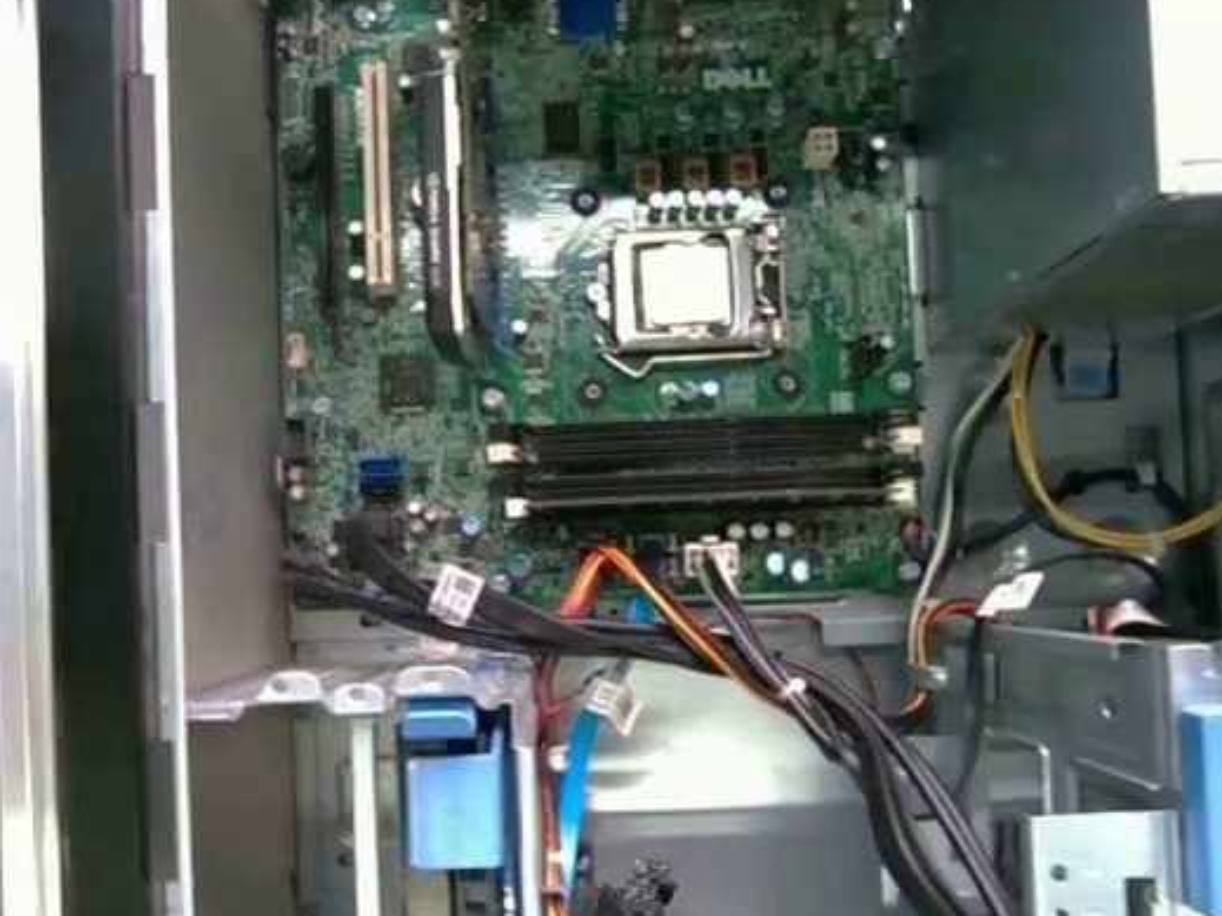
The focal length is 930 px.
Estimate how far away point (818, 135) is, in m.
0.353
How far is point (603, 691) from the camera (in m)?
0.323
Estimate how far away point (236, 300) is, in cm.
32.1
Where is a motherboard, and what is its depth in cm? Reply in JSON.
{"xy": [599, 279], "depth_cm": 36.2}
